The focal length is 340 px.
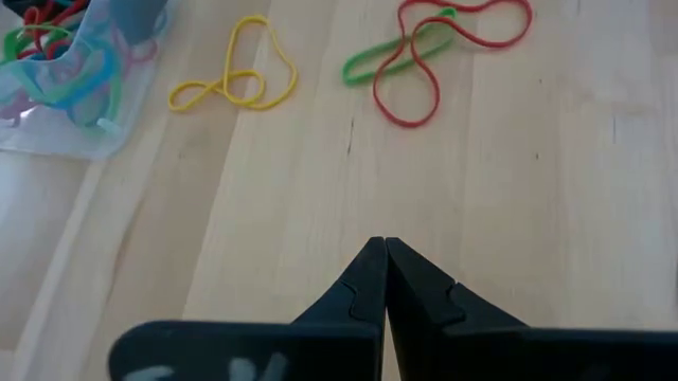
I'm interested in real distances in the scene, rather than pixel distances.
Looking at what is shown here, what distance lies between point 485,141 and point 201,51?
19.3 cm

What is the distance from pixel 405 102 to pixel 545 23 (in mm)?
99

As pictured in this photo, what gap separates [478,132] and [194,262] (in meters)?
0.173

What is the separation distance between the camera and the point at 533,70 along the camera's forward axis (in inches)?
7.76

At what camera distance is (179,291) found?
185mm

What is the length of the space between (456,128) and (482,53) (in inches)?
2.10

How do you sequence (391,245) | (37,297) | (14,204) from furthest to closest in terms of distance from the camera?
1. (14,204)
2. (37,297)
3. (391,245)

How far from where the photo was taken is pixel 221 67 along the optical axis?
0.227 m

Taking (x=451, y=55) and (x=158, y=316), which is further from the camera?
(x=451, y=55)

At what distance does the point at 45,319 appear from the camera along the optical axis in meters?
0.190

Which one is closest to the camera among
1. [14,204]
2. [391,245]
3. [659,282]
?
[391,245]

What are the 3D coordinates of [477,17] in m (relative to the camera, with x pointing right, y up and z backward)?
(0.085, 0.111, -0.213)

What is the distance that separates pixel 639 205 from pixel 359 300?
176mm

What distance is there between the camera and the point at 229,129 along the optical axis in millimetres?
212

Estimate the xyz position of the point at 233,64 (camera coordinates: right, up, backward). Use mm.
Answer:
(-72, 87, -227)

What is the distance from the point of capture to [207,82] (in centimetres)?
22.5

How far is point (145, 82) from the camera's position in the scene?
0.231 metres

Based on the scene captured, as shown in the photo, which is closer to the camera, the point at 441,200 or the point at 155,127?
the point at 441,200

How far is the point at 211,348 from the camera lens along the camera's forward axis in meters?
0.036

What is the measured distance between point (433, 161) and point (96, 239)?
200 mm

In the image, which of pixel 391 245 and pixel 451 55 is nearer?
pixel 391 245

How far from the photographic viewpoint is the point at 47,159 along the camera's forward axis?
223 mm

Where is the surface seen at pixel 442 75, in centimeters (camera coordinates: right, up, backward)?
(6.0, 7.1, -20.4)
